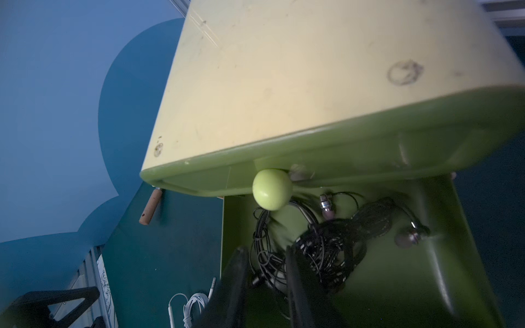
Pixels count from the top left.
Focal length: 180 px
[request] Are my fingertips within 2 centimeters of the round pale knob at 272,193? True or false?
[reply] False.
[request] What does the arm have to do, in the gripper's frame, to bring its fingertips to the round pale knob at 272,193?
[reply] Right 0.5 centimeters, up 2.6 centimeters, forward 1.8 centimeters.
